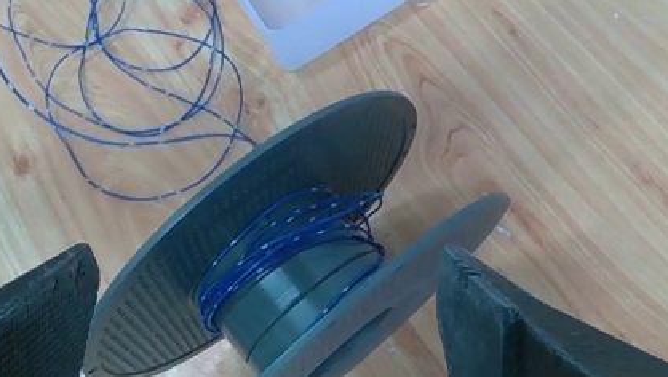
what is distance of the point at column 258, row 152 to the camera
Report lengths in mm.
Approximately 248 mm
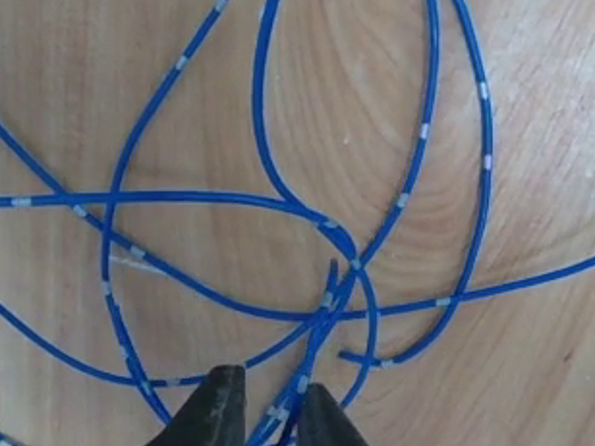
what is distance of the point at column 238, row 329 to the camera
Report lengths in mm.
Approximately 166 mm
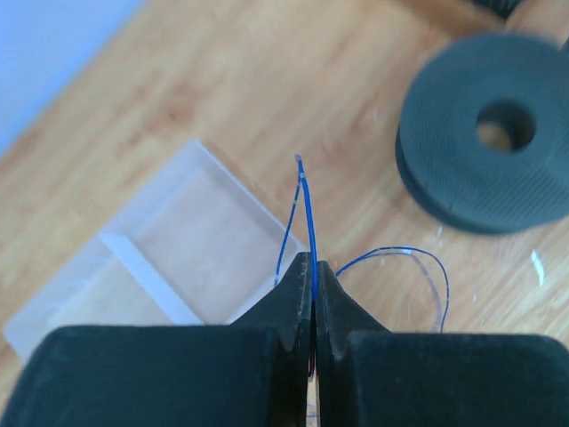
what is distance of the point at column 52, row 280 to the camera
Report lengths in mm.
Approximately 425 mm
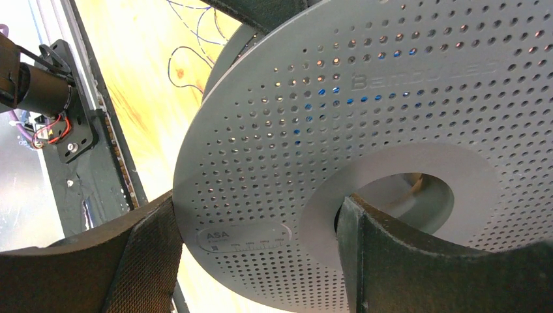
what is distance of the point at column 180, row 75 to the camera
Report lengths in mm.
Approximately 366 mm
